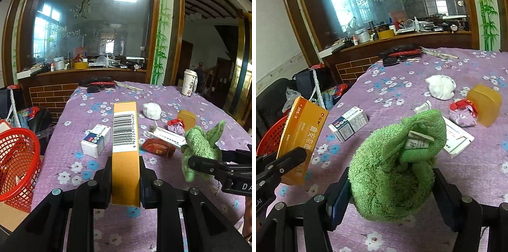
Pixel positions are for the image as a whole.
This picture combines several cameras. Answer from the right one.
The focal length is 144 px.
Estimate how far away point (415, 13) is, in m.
0.737
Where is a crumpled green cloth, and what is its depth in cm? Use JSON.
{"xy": [394, 172], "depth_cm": 9.3}
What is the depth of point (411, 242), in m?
0.132
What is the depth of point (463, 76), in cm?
37.7
